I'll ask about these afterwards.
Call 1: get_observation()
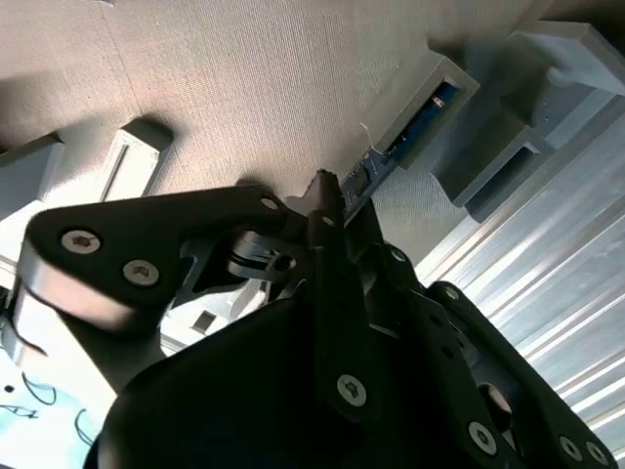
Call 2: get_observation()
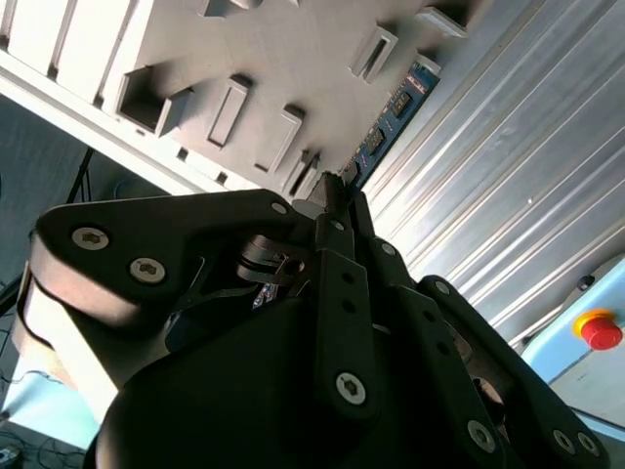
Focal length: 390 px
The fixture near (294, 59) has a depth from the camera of 29 cm.
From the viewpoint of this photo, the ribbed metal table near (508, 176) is 33 cm away.
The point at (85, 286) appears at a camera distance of 7 cm.
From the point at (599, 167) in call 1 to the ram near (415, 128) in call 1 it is 9 cm.
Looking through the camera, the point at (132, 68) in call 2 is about 31 cm away.
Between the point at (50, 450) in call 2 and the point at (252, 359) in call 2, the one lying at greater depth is the point at (50, 450) in call 2.
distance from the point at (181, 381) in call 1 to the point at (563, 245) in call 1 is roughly 18 cm
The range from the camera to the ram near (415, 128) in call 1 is 13 cm.
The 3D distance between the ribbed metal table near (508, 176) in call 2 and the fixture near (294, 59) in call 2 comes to 20 cm.
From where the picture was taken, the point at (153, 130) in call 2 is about 29 cm away.
